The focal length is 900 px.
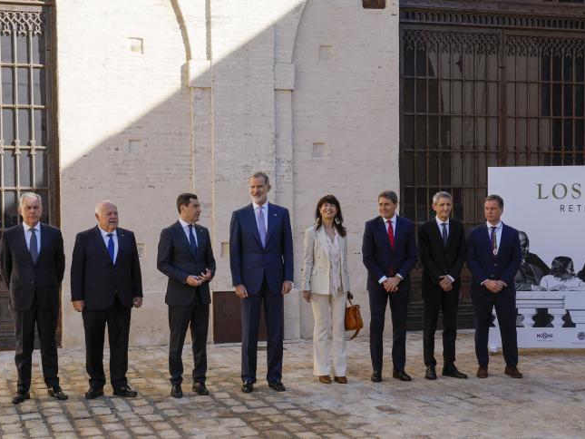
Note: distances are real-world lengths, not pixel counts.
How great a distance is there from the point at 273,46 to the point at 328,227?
3723 mm

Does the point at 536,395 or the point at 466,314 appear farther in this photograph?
the point at 466,314

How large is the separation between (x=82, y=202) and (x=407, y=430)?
19.4 ft

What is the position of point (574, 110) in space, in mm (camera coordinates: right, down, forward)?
(3949, -1532, 12367)

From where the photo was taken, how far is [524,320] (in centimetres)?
959

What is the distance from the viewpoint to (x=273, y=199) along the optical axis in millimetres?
11185

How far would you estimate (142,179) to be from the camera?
11.0 metres

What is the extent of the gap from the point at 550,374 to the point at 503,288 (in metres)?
0.94

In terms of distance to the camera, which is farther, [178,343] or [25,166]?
[25,166]

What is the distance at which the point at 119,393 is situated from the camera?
25.4 ft

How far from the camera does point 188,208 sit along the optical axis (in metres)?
7.79

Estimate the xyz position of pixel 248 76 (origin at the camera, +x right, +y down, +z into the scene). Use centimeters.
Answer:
(-53, -176, 1110)

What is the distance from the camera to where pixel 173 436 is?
246 inches

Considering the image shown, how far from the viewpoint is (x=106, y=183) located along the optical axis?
35.8ft

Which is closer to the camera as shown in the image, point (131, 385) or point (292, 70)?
point (131, 385)

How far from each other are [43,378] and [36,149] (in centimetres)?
336

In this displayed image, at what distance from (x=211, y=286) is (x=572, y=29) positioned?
6.12m

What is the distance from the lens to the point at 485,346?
8.50 m

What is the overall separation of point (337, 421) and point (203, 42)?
5.94m

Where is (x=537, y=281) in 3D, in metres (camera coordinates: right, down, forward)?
(2.65, 0.67, 9.60)

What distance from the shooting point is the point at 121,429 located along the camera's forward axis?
649 cm
